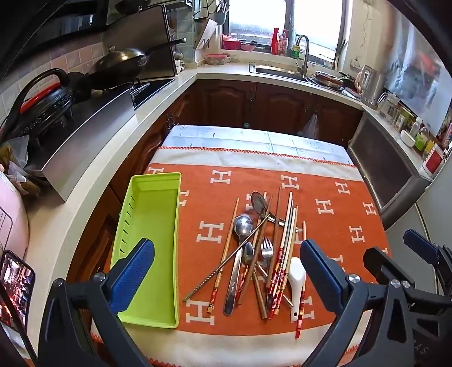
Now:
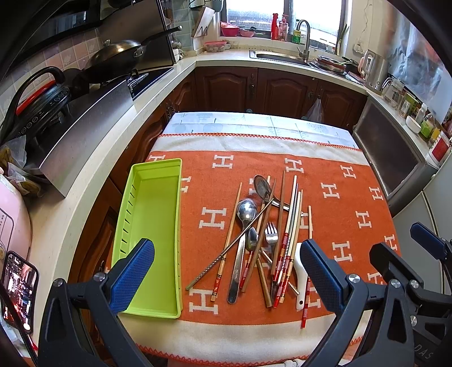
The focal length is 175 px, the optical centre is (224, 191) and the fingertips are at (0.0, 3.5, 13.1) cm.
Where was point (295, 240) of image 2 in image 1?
[290, 254]
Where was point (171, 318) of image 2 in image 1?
[169, 327]
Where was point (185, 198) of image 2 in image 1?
[183, 211]
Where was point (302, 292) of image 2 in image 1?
[296, 304]
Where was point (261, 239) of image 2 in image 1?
[257, 253]
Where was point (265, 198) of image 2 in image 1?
[261, 213]
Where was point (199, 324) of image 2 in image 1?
[196, 335]
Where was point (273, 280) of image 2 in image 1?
[268, 292]
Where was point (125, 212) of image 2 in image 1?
[123, 222]
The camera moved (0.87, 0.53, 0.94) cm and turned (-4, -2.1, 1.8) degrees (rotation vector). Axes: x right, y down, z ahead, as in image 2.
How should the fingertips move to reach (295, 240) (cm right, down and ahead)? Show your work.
In image 1: (290, 254)
Lens distortion: too large to triangulate
Depth by eye ≈ 28.1 cm
Right of the camera ≈ 12.5 cm
Down from the camera ≈ 8.6 cm
From the fingertips = (right, down, depth) − fingertips = (12.5, 8.6, 28.1) − (0.0, 3.5, 13.1) = (12.5, 5.1, 15.0) cm
Between the fingers? no
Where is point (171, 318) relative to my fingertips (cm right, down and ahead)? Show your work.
In image 1: (169, 327)
Lens distortion: too large to triangulate
Depth by eye ≈ 18.6 cm
Right of the camera ≈ -7.3 cm
Down from the camera ≈ 17.4 cm
From the fingertips = (right, down, depth) − fingertips = (-7.3, 17.4, 18.6) − (0.0, 3.5, 13.1) = (-7.3, 13.9, 5.5) cm
Between the fingers? no
